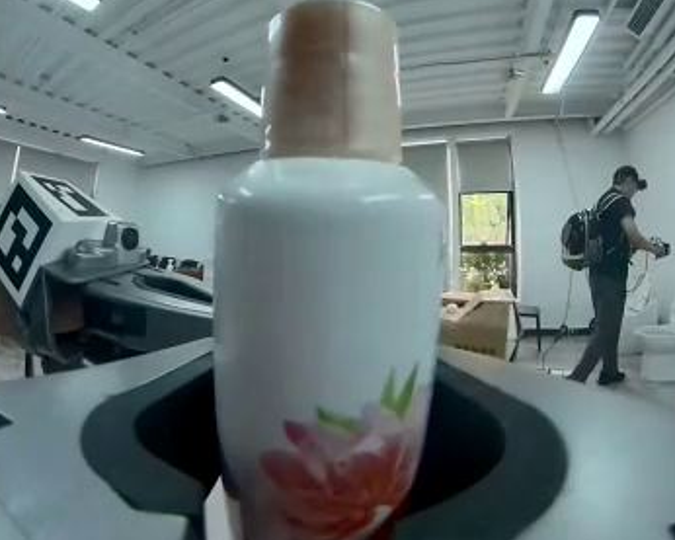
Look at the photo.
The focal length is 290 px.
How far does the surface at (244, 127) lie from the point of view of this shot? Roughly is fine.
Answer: About 388 centimetres
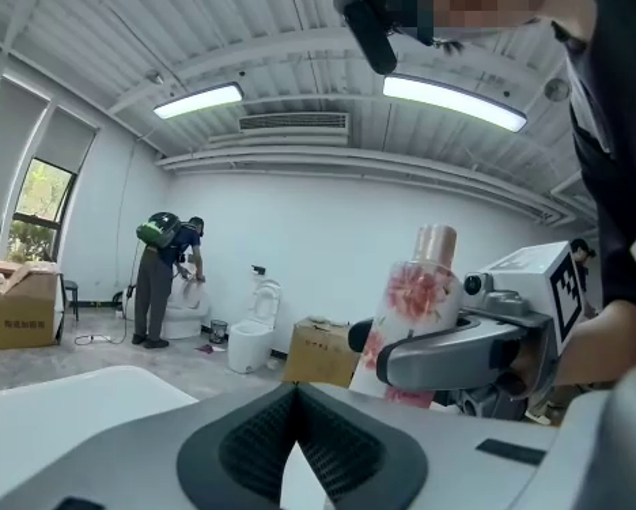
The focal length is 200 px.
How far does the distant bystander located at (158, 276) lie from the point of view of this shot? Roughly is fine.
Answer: About 165 centimetres
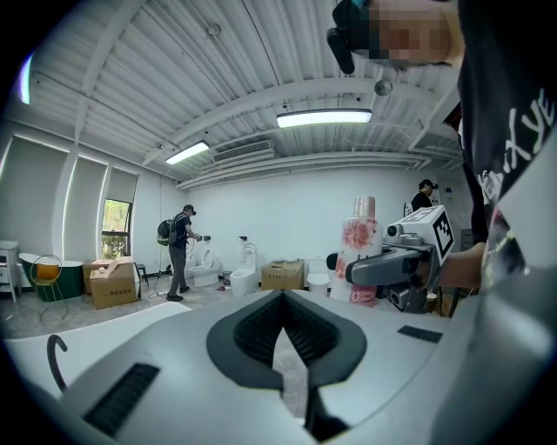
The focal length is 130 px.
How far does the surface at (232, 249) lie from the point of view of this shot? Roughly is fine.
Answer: About 306 centimetres
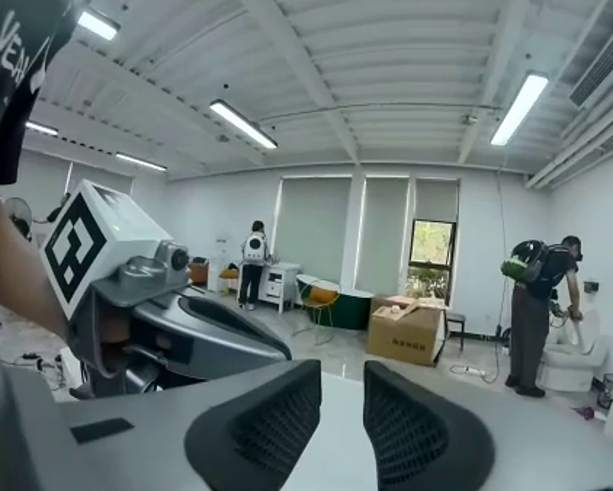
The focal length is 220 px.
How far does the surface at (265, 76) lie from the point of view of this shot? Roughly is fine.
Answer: About 217 centimetres
